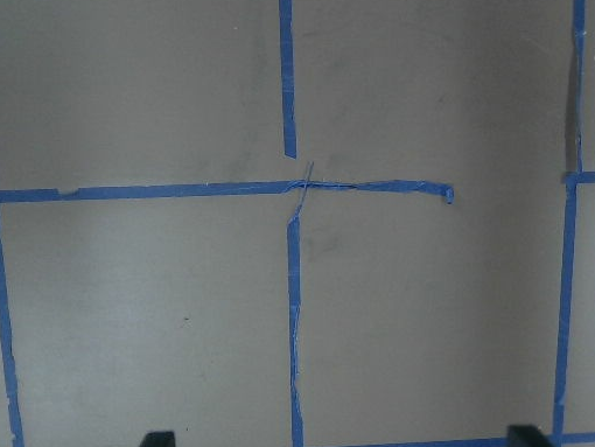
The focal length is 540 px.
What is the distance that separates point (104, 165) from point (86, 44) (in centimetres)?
9.3

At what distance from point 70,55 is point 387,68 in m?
0.250

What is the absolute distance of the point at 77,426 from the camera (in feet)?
1.529

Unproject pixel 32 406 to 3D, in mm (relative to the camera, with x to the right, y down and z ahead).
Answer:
(-230, 159, 462)

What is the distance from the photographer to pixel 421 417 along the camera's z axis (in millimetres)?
481

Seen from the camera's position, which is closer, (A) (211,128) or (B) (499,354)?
(A) (211,128)

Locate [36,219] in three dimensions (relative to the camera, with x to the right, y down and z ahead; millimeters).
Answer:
(-212, -3, 441)

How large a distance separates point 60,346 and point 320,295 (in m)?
0.225

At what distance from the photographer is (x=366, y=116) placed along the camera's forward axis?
1.459ft

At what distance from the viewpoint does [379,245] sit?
45.9 cm

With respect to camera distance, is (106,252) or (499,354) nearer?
(106,252)

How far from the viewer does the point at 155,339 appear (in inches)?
18.09

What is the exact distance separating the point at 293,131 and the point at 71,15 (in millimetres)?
192

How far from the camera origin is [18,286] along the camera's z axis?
44.8cm

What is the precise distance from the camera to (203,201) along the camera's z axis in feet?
1.465

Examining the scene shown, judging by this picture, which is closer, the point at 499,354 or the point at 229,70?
the point at 229,70

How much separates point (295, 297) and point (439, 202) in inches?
5.71

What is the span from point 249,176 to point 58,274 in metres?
0.178

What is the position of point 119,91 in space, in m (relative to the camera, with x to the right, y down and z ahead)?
(-0.141, -0.104, 0.432)

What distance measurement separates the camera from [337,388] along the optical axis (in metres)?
0.474

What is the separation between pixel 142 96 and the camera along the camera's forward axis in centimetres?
43.4
